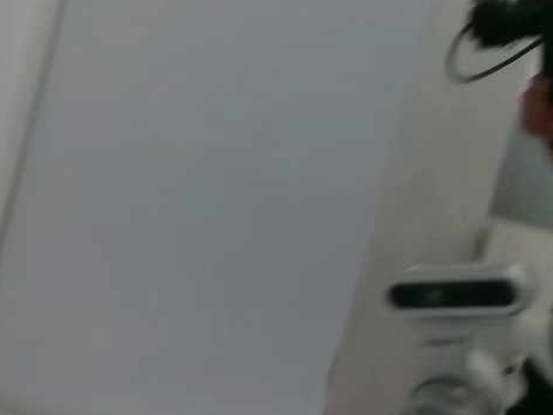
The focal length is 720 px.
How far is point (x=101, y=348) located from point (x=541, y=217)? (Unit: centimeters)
Just about 152.1 centimeters.

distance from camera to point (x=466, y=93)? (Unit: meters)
Roughly 1.735 meters from the viewpoint.

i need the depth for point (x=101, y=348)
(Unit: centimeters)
It's roughly 78.4 centimeters from the lens.

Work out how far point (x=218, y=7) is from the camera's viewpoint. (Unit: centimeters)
Roughly 78.0 centimeters.

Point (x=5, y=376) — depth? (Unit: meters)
The depth is 0.787 meters.

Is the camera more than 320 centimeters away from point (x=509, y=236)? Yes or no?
no

